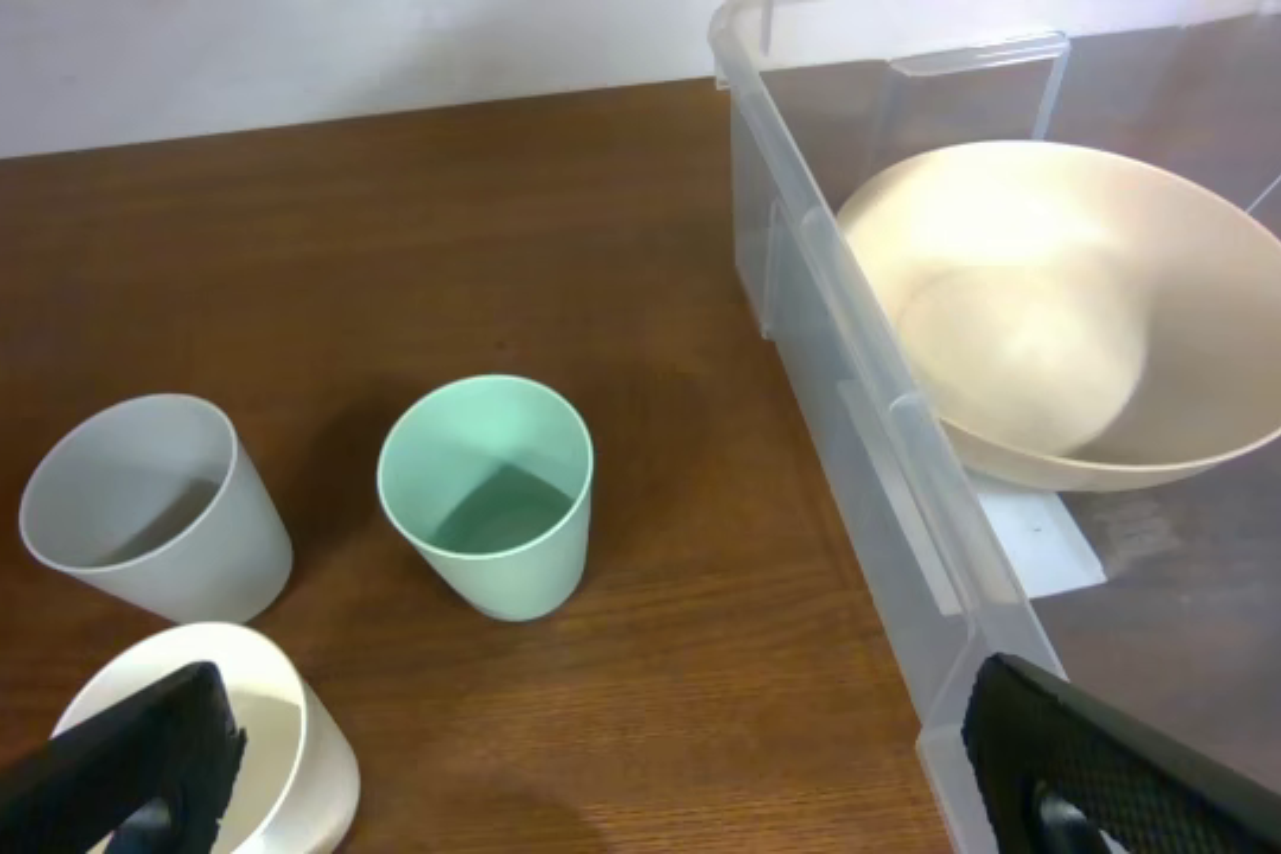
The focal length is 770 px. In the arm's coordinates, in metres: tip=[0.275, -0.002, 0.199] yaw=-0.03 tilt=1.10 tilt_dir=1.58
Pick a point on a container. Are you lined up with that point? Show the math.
Container: at (1211, 629)
Going straight down, the gripper lands: below the picture
Gap right in the picture ≈ 0.224 m
Gap up in the picture ≈ 0.088 m
Picture right, in the arm's axes = (cos(yaw), sin(yaw)) = (cos(-0.03), sin(-0.03)) = (1.000, -0.030)
Picture up, in the arm's axes = (-sin(yaw), cos(yaw)) = (0.030, 1.000)
Move = gap right × picture right + gap up × picture up = 0.224 × (1.000, -0.030) + 0.088 × (0.030, 1.000) = (0.227, 0.081) m
New position = tip + move = (0.275, -0.002) + (0.227, 0.081) = (0.502, 0.079) m
Length of the move = √(0.227² + 0.081²) = 0.241 m
Lined up (within 0.02 m)? 0.241 ≥ 0.02, so no
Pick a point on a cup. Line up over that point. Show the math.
Cup: at (145, 518)
Going straight down, the gripper lands: below the picture
Gap right in the picture ≈ -0.212 m
Gap up in the picture ≈ 0.134 m
Picture right, in the arm's axes = (cos(yaw), sin(yaw)) = (cos(-0.03), sin(-0.03)) = (1.000, -0.030)
Picture up, in the arm's axes = (-sin(yaw), cos(yaw)) = (0.030, 1.000)
Move = gap right × picture right + gap up × picture up = -0.212 × (1.000, -0.030) + 0.134 × (0.030, 1.000) = (-0.208, 0.140) m
New position = tip + move = (0.275, -0.002) + (-0.208, 0.140) = (0.067, 0.138) m
Length of the move = √((-0.208)² + 0.140²) = 0.251 m
Lined up before the move (within 0.02 m)? 0.251 ≥ 0.02, so no
